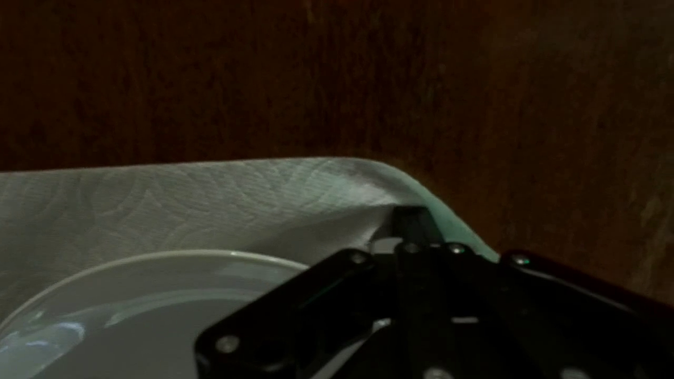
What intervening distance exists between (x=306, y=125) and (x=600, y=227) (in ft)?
0.461

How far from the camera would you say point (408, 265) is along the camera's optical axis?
0.115 m

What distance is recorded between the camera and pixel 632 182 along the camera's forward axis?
0.169m

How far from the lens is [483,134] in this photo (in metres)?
0.157

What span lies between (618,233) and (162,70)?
20.7 centimetres

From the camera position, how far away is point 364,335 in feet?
0.397

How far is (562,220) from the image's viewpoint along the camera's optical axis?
6.84 inches

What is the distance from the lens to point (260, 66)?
14.3 cm

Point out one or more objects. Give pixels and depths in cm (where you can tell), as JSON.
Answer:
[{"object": "plate", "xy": [158, 331]}, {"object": "placemat", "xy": [174, 205], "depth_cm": 15.9}]

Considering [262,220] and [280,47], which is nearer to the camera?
[280,47]

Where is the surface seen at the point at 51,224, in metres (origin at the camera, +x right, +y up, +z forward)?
(-0.118, -0.014, 0.159)

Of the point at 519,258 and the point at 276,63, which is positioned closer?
the point at 519,258

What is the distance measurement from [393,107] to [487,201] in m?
0.060

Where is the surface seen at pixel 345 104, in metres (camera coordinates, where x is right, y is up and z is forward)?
(0.002, 0.033, 0.149)

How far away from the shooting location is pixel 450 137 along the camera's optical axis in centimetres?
15.6

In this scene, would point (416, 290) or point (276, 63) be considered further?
point (276, 63)

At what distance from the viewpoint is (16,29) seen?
0.134 m
